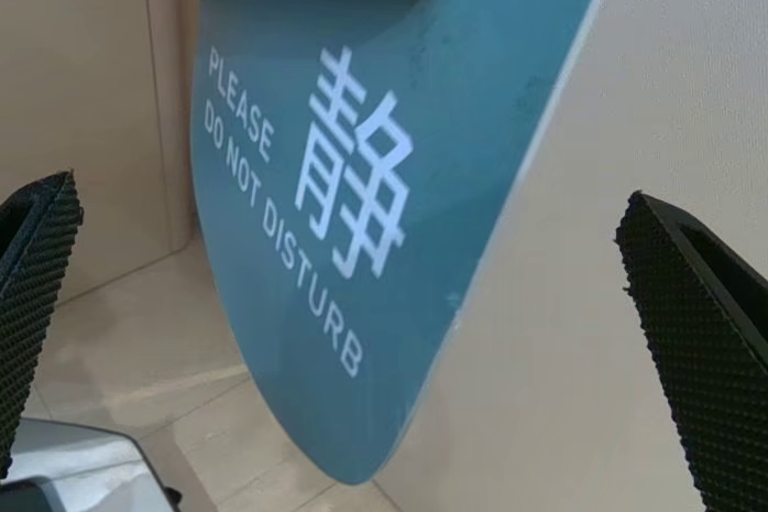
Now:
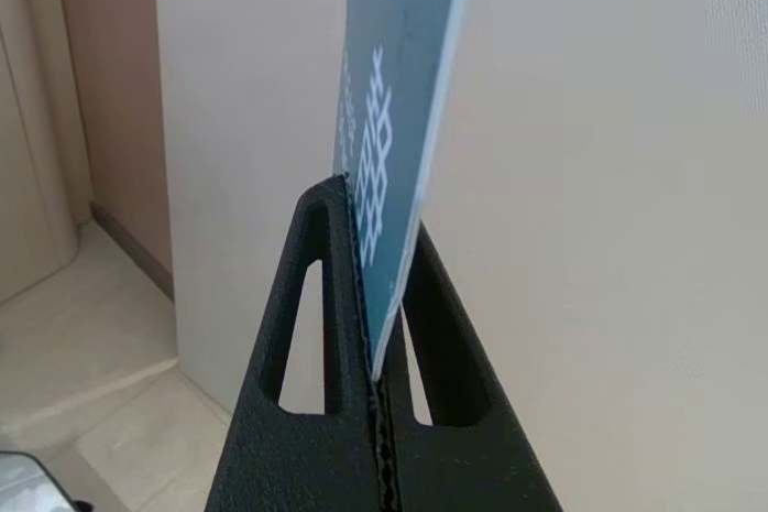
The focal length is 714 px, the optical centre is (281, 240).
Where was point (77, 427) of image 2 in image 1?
[172, 412]
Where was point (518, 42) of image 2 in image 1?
[710, 102]
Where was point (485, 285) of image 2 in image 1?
[625, 347]
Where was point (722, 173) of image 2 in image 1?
out of view
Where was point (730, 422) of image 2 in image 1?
out of view
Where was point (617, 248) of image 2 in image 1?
out of view
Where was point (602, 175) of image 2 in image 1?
out of view
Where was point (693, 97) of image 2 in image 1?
out of view
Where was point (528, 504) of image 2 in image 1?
on the gripper
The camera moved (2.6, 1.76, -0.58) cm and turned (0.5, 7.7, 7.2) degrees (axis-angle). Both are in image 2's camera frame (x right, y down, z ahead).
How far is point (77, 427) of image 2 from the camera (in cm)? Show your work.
In image 1: (172, 412)
Lens distortion: small
Corrected for the turn = (172, 412) rotated by (-0.5, -7.7, -7.2) degrees = (95, 442)
Shift in x = 95 - 77 = 18 px
Pixels from centre = 95 - 281 = -186 px
Depth = (focal length * move right - pixels from centre * move ahead) / shift = (714 * 2.6 - (-186) * (-0.58)) / 18 = (1856.4 - 107.88) / 18 = 1748.52 / 18 = 97.1 cm
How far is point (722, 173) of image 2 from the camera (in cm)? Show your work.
In image 1: out of view, so can't triangulate
Depth ~ 33.6 cm
